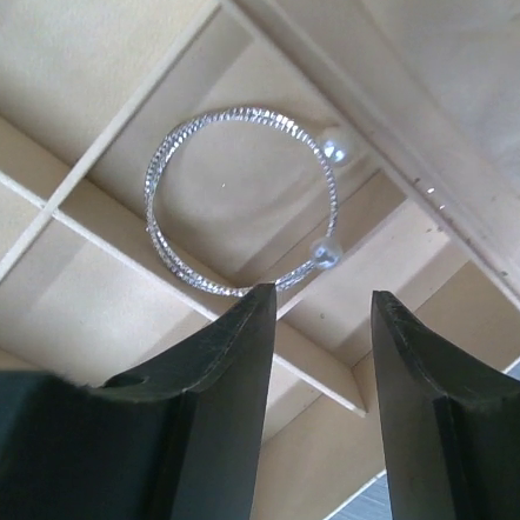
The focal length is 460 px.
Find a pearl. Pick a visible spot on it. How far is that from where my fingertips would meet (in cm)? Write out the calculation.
Where the fingertips would meet: pixel (321, 298), depth ~ 14.9 cm
Pearl: pixel (326, 252), depth ~ 16.3 cm
Ahead = object depth - fingertip depth = 16.3 - 14.9 = 1.4 cm
Right of the fingertips ~ 0.2 cm
Down from the fingertips ~ -1.5 cm
Straight-line distance = sqrt(ahead**2 + right**2 + down**2) = sqrt(1.4**2 + 0.2**2 + (-1.5)**2) = 2.1 cm
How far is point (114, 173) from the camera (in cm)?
16.4
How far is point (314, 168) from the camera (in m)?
0.18
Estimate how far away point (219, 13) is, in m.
0.15
